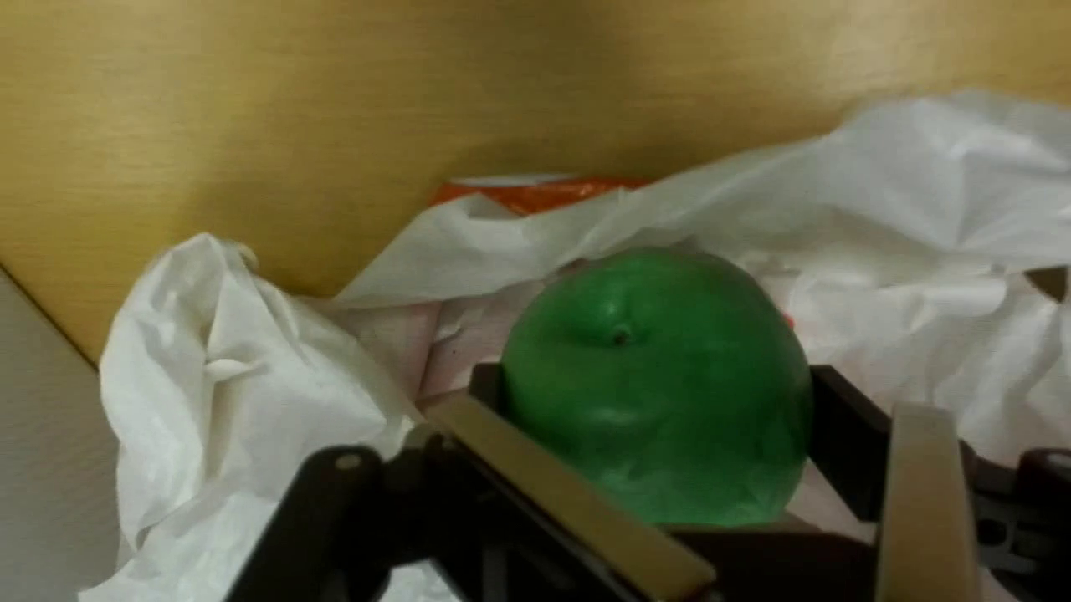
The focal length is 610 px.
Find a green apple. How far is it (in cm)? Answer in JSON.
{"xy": [653, 334], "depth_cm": 14.0}
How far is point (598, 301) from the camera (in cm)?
15.0
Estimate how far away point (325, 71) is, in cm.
25.7
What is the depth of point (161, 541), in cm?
21.5
